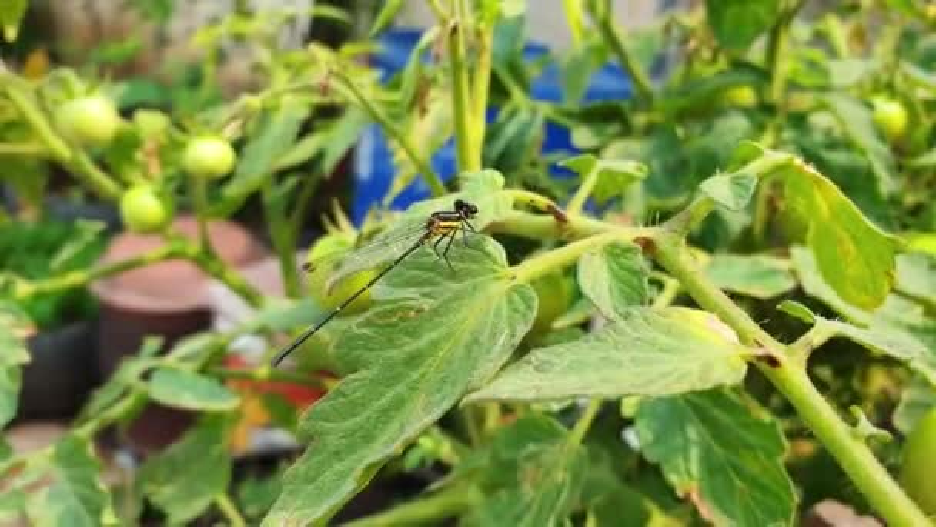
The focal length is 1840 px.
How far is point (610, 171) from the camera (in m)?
0.370
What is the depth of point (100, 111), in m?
0.468
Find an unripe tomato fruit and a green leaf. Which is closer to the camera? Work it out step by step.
Unripe tomato fruit: pixel (345, 284), depth ≈ 39.5 cm
Green leaf: pixel (628, 359), depth ≈ 30.1 cm
Depths: 30.1 < 39.5
Answer: green leaf
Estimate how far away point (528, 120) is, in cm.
44.7
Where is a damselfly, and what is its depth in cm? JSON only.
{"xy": [428, 233], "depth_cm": 33.8}
